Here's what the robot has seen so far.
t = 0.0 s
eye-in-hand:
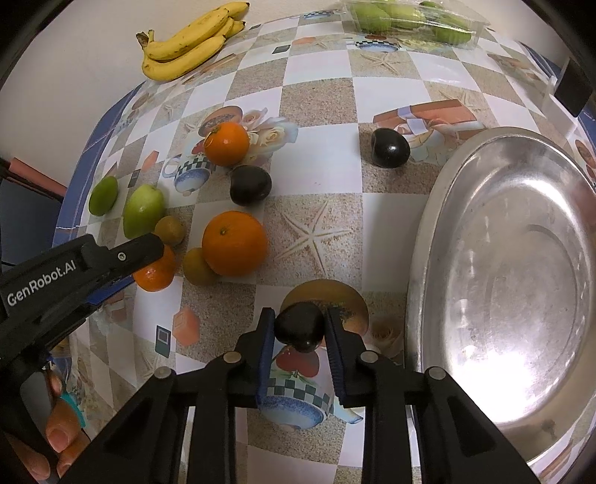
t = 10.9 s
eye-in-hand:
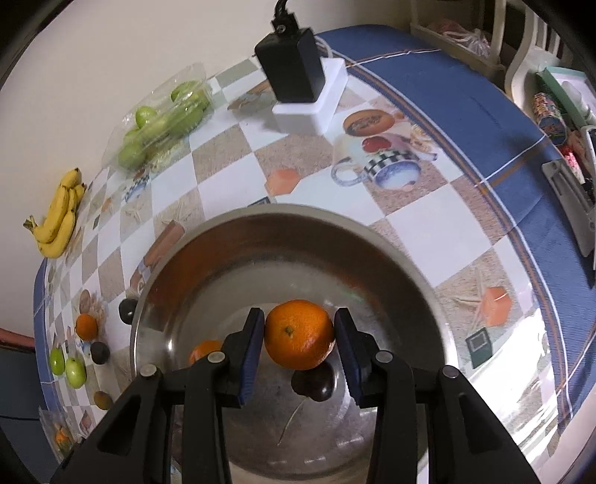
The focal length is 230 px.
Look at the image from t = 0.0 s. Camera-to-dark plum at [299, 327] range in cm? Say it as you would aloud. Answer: eleven centimetres
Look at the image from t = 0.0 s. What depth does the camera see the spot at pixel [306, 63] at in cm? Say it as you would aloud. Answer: eighteen centimetres
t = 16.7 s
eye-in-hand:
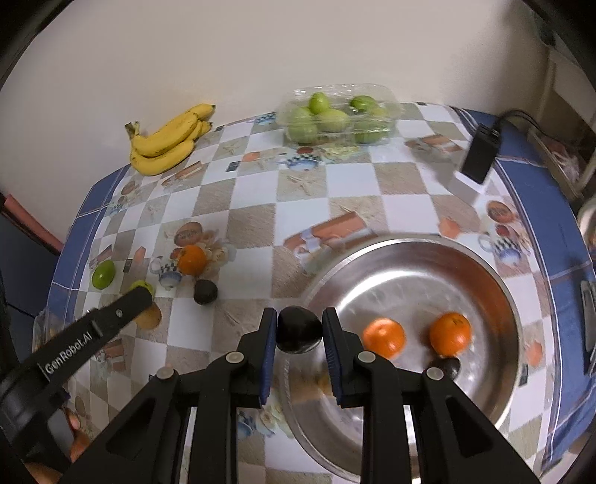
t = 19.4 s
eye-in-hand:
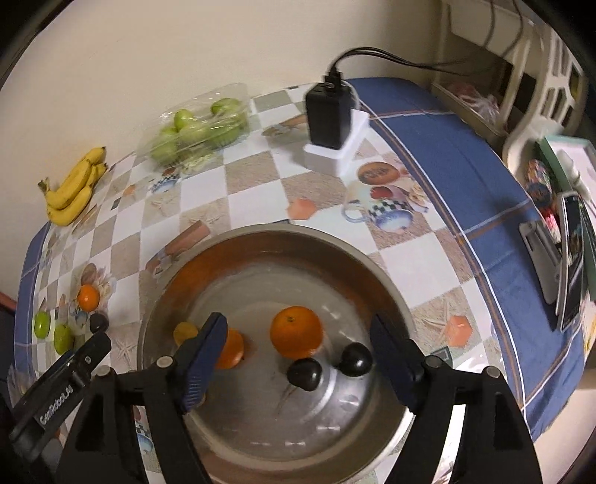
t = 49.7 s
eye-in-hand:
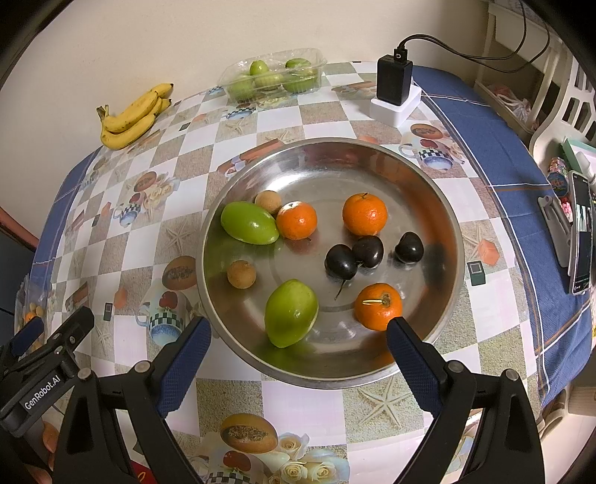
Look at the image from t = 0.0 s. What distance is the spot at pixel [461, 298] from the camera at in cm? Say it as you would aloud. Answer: eleven centimetres
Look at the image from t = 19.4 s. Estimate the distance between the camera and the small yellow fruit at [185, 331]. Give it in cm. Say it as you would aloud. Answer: eighteen centimetres
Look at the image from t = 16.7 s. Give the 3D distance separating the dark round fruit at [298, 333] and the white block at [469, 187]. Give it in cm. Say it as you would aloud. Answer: twenty-seven centimetres
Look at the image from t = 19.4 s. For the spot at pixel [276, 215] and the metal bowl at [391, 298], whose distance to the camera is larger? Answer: the spot at pixel [276, 215]
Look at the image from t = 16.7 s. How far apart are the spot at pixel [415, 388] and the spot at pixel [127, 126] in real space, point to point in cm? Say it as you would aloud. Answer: sixty centimetres
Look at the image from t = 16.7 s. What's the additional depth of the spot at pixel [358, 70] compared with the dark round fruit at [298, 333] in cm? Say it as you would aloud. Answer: twenty centimetres
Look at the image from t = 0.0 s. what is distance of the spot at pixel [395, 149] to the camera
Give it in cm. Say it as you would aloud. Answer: twelve centimetres
